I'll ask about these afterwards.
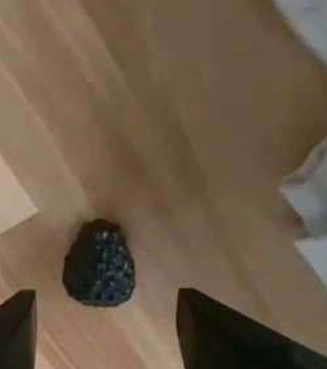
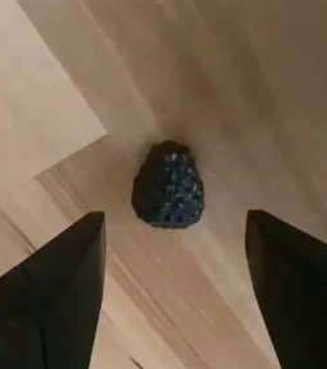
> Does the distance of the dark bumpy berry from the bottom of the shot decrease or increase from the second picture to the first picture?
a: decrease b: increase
a
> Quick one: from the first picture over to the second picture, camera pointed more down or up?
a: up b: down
b
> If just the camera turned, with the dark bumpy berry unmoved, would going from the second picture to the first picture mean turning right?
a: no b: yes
b
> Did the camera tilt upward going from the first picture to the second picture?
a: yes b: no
b
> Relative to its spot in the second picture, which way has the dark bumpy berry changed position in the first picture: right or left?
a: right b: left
b
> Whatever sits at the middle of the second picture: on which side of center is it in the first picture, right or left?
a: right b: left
b
